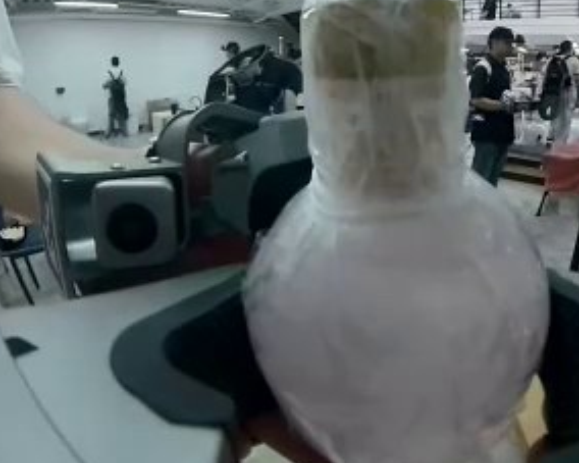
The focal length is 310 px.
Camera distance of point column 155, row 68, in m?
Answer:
5.534m.
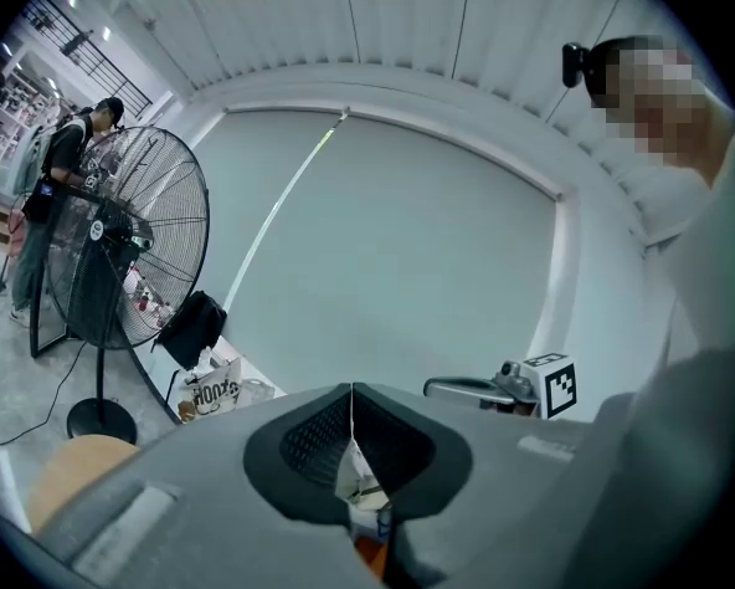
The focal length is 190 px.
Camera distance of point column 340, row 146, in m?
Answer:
1.152m.
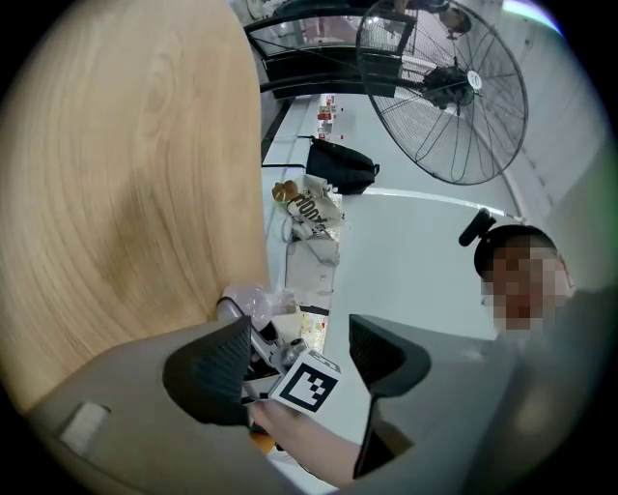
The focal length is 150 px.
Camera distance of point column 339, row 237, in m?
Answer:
0.936m.
